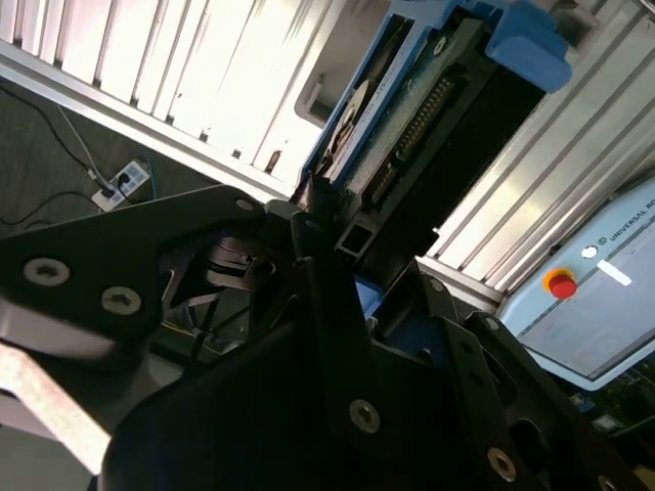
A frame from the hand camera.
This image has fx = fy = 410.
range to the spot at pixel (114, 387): 0.065 m
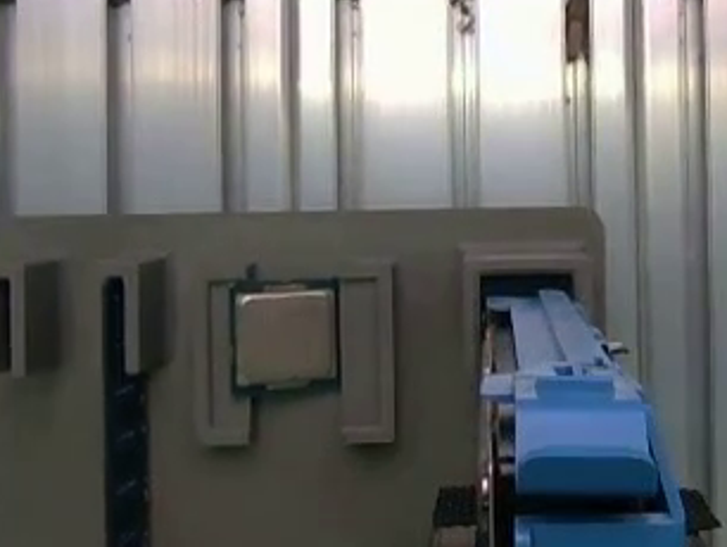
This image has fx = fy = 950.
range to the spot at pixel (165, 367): 0.334 m
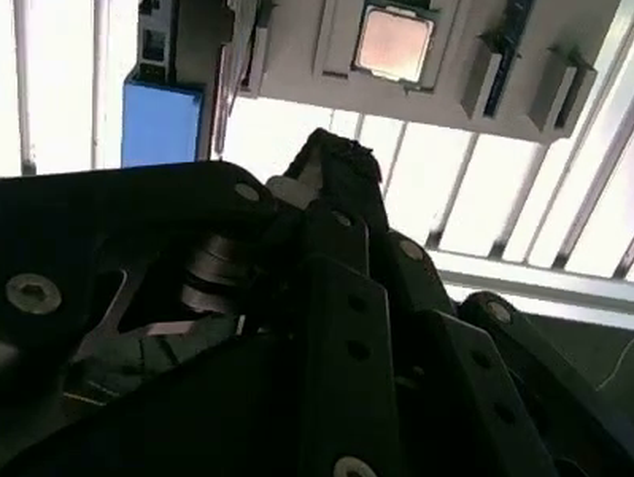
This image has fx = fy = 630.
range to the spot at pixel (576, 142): 0.346 m
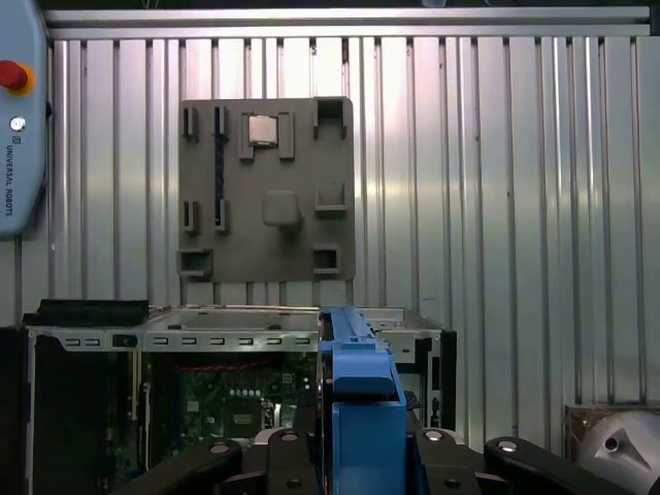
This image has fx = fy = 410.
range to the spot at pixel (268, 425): 0.467 m
